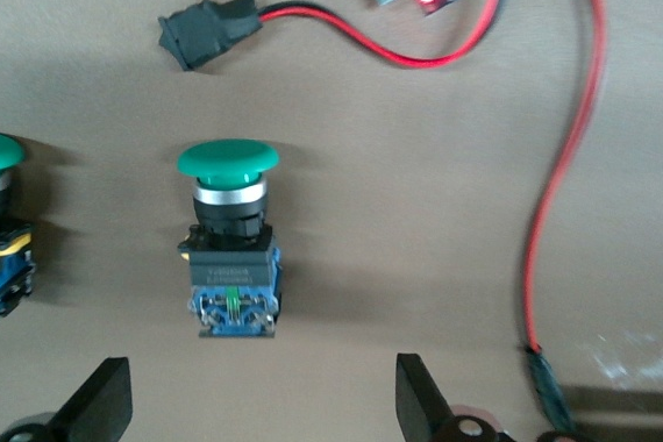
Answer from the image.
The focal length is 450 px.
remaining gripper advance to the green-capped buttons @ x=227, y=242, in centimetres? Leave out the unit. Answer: 1.9
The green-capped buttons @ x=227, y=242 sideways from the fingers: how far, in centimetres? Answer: 1.6 left
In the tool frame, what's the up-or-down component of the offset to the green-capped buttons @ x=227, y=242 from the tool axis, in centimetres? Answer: 4.2 up
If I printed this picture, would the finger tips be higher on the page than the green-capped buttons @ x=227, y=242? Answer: no
